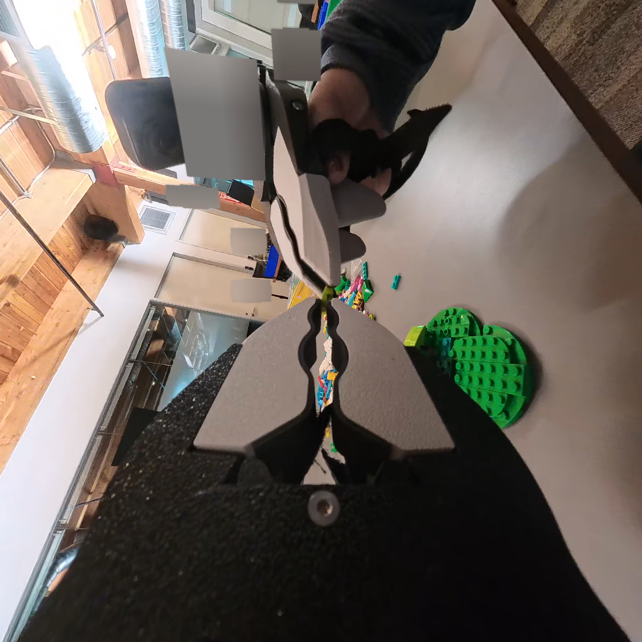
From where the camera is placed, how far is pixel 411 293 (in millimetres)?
270

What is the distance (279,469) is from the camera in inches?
2.84

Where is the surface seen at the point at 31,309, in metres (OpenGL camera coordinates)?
(-3.477, 0.139, -3.240)

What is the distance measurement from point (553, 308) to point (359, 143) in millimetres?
137

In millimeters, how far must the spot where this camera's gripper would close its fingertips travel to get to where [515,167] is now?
161

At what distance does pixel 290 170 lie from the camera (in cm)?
14.0

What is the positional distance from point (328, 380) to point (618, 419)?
354mm

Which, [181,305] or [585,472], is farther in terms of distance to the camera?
[181,305]

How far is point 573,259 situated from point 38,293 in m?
4.781

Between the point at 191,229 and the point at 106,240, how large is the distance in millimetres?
1275

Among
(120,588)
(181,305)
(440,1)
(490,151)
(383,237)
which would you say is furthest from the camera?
(181,305)

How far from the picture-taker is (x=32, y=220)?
2.761 m

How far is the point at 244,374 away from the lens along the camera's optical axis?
0.272 feet

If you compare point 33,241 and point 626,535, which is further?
point 33,241

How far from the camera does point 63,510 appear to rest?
2.852m

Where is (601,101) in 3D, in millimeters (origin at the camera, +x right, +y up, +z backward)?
(850, 667, -817)

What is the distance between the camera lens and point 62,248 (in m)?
3.529

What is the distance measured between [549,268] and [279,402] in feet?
0.517

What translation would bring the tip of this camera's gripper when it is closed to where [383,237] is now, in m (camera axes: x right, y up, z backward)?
(0.084, 0.104, -0.222)

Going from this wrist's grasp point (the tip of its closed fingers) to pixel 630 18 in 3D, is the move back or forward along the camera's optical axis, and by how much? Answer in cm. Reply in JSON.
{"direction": "forward", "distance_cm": 64.5}

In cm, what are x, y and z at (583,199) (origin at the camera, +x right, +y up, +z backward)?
(13.0, 6.0, -13.3)

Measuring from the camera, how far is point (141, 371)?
3747 millimetres

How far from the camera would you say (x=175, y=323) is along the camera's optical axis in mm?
4140

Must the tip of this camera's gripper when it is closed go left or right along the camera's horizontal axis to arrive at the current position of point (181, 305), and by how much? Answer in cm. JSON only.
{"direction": "left", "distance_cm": 215.6}

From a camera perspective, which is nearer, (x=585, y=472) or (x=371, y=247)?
(x=585, y=472)

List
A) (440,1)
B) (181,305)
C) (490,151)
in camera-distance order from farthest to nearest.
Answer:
(181,305)
(490,151)
(440,1)

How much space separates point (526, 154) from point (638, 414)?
0.158 metres
